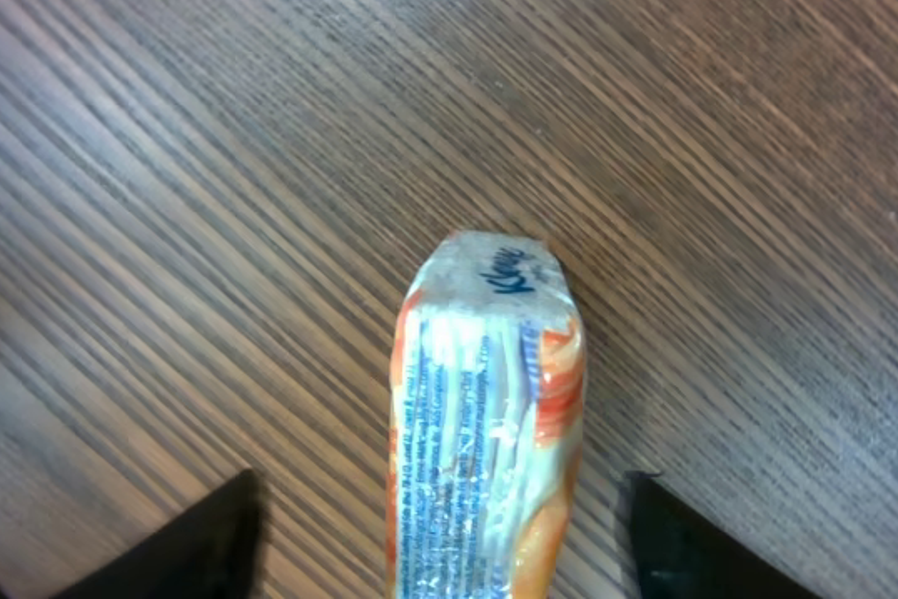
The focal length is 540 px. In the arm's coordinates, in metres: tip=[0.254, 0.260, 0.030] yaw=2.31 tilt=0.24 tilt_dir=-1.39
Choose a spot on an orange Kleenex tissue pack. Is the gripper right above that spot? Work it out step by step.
Orange Kleenex tissue pack: at (488, 364)
Going straight down, the gripper lands at: (442, 496)
Offset right in the picture ≈ 0.008 m
Offset up in the picture ≈ 0.032 m
Picture right, in the arm's axes = (cos(yaw), sin(yaw)) = (cos(2.31), sin(2.31)) = (-0.674, 0.739)
Picture up, in the arm's axes = (-sin(yaw), cos(yaw)) = (-0.739, -0.674)
Move = offset right · picture right + offset up · picture up = 0.008 · (-0.674, 0.739) + 0.032 · (-0.739, -0.674) = (-0.029, -0.016) m
New position = tip + move = (0.254, 0.260) + (-0.029, -0.016) = (0.225, 0.244) m
Distance to move = √((-0.029)² + (-0.016)²) = 0.033 m
Lined up (within 0.02 m)? 0.033 ≥ 0.02, so no
